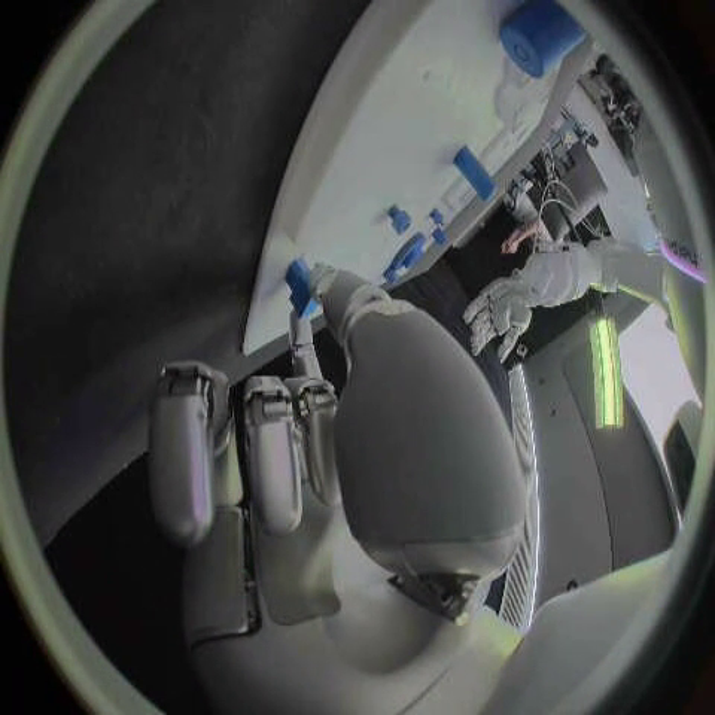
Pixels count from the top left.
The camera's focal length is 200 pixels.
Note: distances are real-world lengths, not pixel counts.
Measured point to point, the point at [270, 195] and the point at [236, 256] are 3 cm apart.
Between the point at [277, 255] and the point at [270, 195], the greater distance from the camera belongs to the point at [277, 255].
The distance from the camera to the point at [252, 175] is 6 cm.
